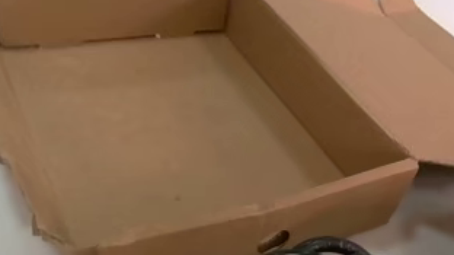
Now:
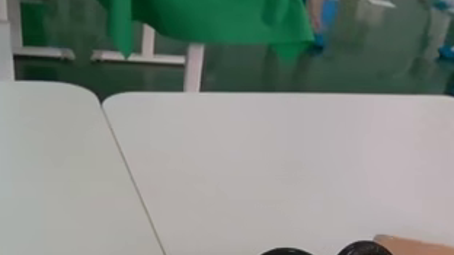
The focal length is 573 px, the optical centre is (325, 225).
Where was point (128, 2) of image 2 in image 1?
out of view
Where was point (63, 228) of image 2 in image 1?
out of view
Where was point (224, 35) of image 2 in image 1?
out of view
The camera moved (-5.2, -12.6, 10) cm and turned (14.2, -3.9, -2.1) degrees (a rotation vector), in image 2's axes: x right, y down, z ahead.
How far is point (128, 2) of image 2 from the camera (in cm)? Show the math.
Match in image 1: out of view, so can't triangulate
Depth ≈ 167.0 cm
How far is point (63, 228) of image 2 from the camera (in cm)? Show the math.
Match in image 1: out of view, so can't triangulate
Depth ≈ 45.3 cm
